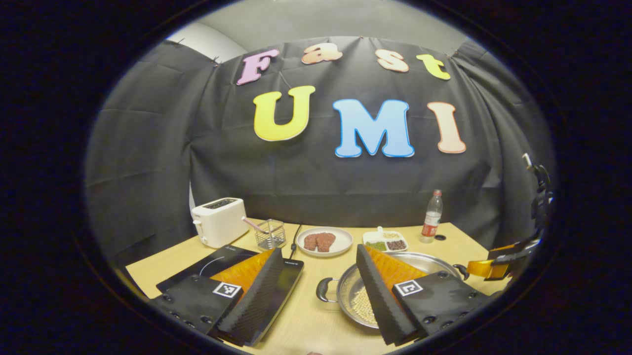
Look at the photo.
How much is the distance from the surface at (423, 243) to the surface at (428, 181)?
About 35.9 cm apart.
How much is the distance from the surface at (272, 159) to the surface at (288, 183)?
About 17.6 cm apart.
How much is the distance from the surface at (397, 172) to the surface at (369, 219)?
About 30.4 cm apart.
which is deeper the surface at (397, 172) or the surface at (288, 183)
The surface at (288, 183) sits farther back.
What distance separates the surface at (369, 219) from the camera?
74.7 cm.
